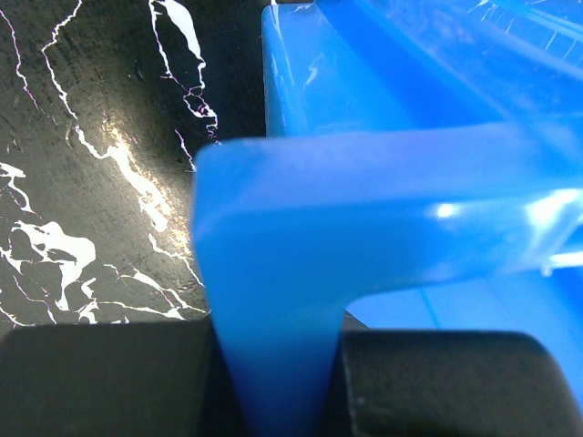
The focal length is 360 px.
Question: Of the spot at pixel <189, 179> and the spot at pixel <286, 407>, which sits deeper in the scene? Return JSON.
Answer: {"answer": "spot at pixel <189, 179>"}

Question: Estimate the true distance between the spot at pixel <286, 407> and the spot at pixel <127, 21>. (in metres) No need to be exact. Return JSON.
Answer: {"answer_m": 0.17}

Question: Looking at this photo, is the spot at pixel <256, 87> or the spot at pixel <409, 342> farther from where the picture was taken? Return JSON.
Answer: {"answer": "spot at pixel <256, 87>"}

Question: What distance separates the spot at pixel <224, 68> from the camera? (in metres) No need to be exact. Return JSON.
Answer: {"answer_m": 0.18}

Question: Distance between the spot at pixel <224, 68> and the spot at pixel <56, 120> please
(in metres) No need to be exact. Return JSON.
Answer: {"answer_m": 0.08}

